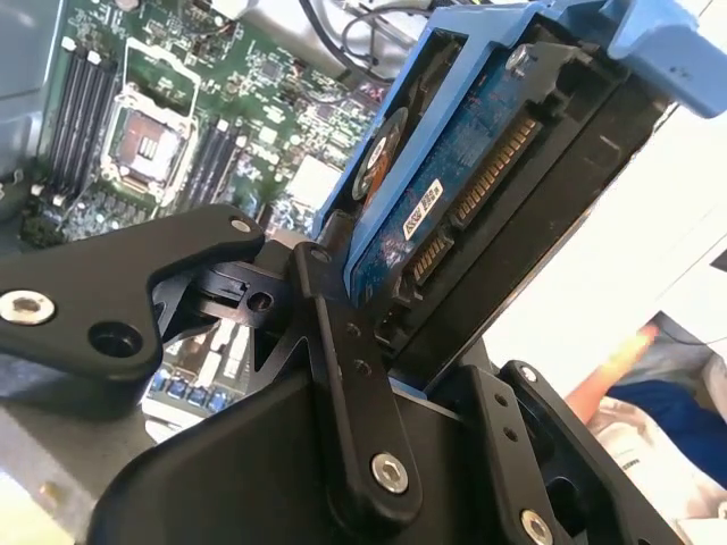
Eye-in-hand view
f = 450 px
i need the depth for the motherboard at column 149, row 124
435 millimeters
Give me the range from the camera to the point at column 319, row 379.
81 millimeters
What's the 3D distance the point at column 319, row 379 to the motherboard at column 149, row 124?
437 millimeters
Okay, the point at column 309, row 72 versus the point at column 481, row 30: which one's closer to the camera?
the point at column 481, row 30
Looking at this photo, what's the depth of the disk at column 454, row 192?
100 millimeters
